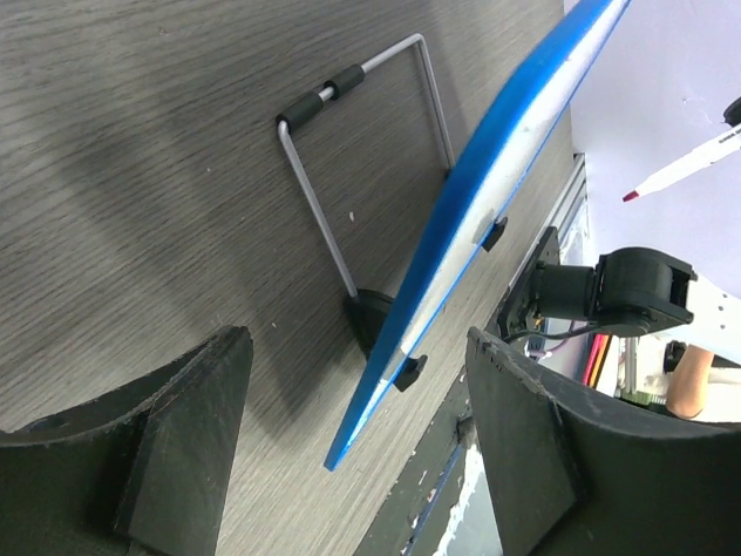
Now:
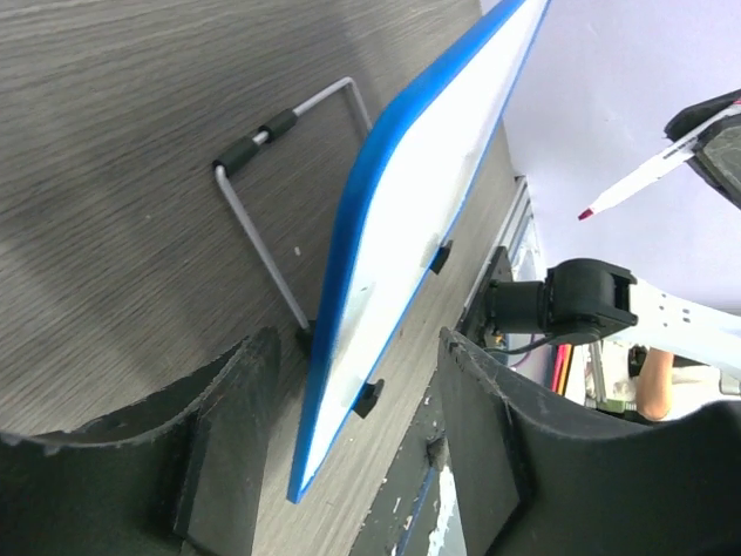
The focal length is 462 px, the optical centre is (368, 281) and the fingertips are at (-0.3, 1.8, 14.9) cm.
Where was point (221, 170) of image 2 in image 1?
[283, 126]
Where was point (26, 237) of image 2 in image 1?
[91, 182]
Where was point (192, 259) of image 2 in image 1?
[249, 217]
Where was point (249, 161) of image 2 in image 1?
[312, 117]
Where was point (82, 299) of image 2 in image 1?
[141, 250]
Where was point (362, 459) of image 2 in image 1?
[395, 430]
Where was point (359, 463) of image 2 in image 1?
[391, 434]
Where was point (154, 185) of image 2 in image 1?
[217, 137]
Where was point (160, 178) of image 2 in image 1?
[223, 130]
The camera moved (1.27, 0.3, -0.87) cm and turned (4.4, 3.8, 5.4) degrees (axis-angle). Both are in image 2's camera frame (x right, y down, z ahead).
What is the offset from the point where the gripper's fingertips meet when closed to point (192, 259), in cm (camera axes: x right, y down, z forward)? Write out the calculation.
In image 1: (249, 217)
Lens distortion: small
Corrected for the turn = (249, 217) rotated by (-4.4, -3.8, -5.4) degrees = (213, 265)
Disparity in x = 213 - 192 = 21 px
Pixels from centre = 213 - 368 = -155 px
Depth = (focal length · move right - pixels from centre · move ahead) / disparity = (462 · 1.27 - (-155) · (-0.87)) / 21 = (586.74 - 134.85) / 21 = 451.89 / 21 = 21.5 cm
Right of the camera = (x - centre x) · depth / focal length = (192 - 368) · 21.5 / 462 = -8.2 cm
Down from the camera = (y - centre y) · depth / focal length = (259 - 281) · 21.5 / 462 = -1.0 cm
From the fingertips = (right, down, depth) - fingertips = (-8.2, -1.0, 21.5) - (-0.3, 1.8, 14.9) = (-7.9, -2.8, 6.6) cm
Would closing now pinch that exact spot? no
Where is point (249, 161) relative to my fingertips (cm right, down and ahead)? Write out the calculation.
In image 1: (312, 117)
Lens distortion: small
Corrected for the turn = (312, 117) rotated by (-4.4, -3.8, -5.4) degrees = (269, 162)
Disparity in x = 269 - 249 = 20 px
Pixels from centre = 269 - 368 = -99 px
Depth = (focal length · move right - pixels from centre · move ahead) / disparity = (462 · 1.27 - (-99) · (-0.87)) / 20 = (586.74 - 86.13) / 20 = 500.61 / 20 = 25.0 cm
Right of the camera = (x - centre x) · depth / focal length = (249 - 368) · 25.0 / 462 = -6.4 cm
Down from the camera = (y - centre y) · depth / focal length = (161 - 281) · 25.0 / 462 = -6.5 cm
From the fingertips = (right, down, depth) - fingertips = (-6.4, -6.5, 25.0) - (-0.3, 1.8, 14.9) = (-6.1, -8.3, 10.1) cm
Would closing now pinch that exact spot? no
